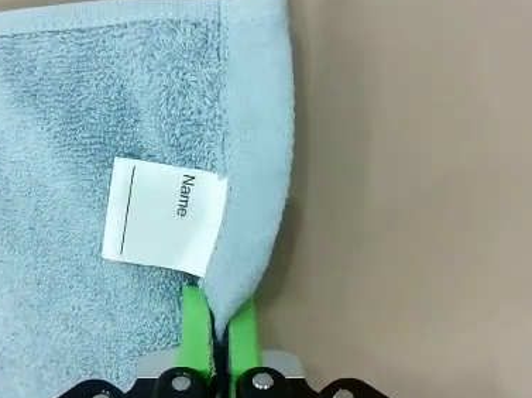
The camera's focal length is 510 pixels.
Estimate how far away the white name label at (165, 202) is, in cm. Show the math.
Actual span ≈ 2.8 cm
Edges: (154, 264), (172, 167)
Apparent span = sqrt((172 - 154)^2 + (264 - 167)^2) = 99 px
Depth = focal length * actual span / apparent span = 510 * 2.8 / 99 = 14.4 cm
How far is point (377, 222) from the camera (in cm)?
14.6
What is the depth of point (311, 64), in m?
0.142
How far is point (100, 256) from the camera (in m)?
0.160
